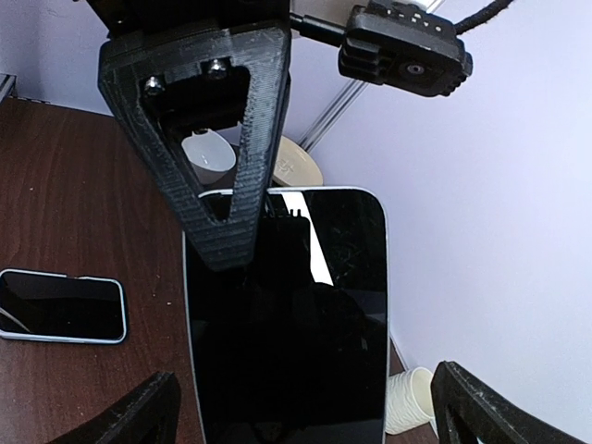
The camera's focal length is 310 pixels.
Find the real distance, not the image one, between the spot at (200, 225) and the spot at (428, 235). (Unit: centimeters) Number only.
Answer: 57.0
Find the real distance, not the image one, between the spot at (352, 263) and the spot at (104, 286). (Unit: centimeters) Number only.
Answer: 31.8
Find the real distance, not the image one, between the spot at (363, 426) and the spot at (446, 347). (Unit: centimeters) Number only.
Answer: 52.8
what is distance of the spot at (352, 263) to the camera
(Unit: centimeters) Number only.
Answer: 10.2
